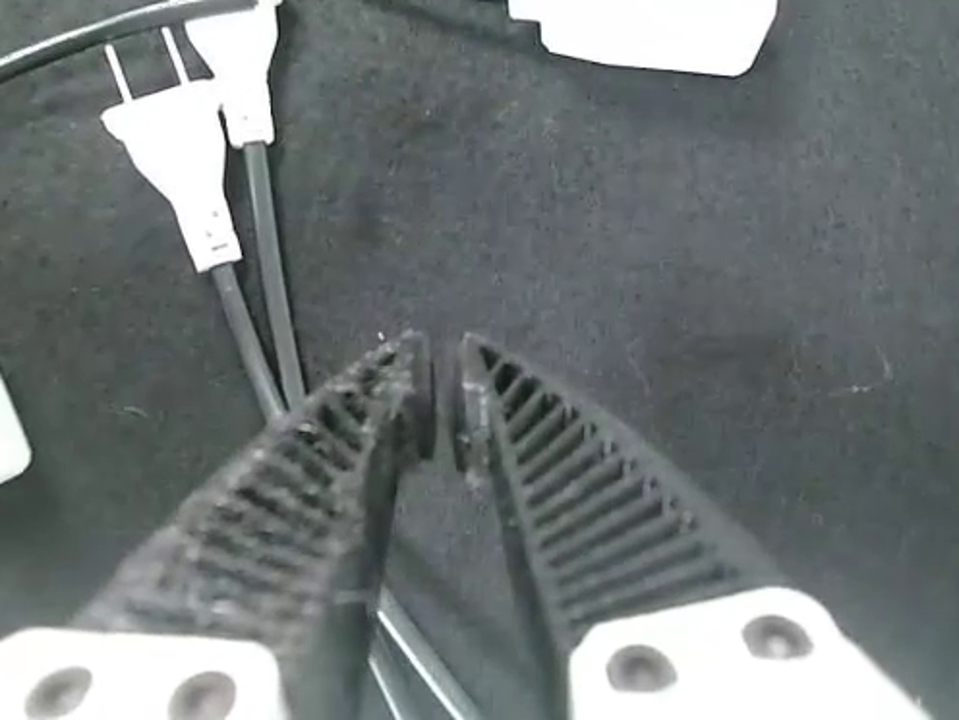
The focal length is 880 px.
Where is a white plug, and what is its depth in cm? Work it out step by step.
Position in the image: (236, 43)
Edges: (193, 47), (275, 11)
Span in the image = √((275 - 193)² + (47 - 11)²) = 90 px
Real span ≈ 1.9 cm
Depth = focal length · real span / span in the image = 880 · 1.9 / 90 = 18.6 cm
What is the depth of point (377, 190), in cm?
19.3
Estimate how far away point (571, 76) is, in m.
0.199
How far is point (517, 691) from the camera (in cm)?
17.3
